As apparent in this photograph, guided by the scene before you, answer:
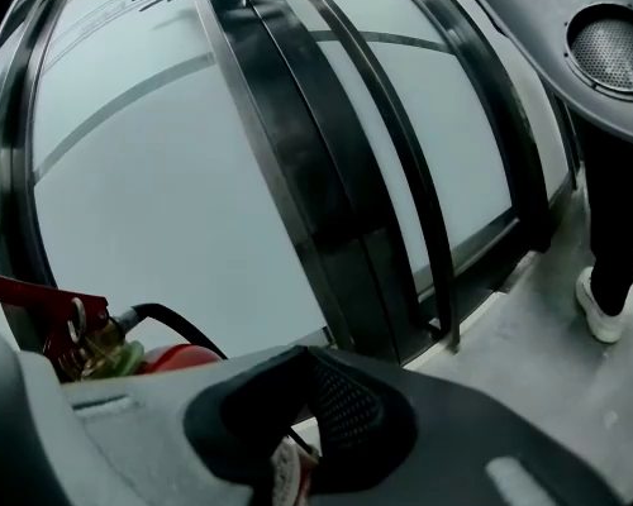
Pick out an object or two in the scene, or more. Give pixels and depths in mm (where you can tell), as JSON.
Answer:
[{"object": "red lever", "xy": [15, 292]}, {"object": "black hose", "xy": [175, 321], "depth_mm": 136}]

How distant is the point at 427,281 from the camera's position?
1.445ft

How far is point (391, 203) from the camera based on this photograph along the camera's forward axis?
39.3cm

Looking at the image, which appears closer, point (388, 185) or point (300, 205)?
point (300, 205)

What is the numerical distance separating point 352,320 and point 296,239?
232mm

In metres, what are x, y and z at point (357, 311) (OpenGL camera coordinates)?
(0.089, -0.126, -0.396)

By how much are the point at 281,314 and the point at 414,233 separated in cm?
34.3

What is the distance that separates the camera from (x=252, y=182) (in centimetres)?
32.2

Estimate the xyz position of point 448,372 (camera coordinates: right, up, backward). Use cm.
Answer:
(33.7, -30.2, -38.4)

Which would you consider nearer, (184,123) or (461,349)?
(184,123)

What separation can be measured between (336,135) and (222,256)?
12.64 inches

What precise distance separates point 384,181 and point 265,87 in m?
0.314

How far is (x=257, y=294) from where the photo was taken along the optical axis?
1.131 feet

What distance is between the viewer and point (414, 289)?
1.405ft

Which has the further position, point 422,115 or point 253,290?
point 422,115

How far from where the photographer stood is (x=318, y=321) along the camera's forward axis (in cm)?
37.9

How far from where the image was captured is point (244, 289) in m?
0.338

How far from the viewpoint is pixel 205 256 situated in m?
0.315
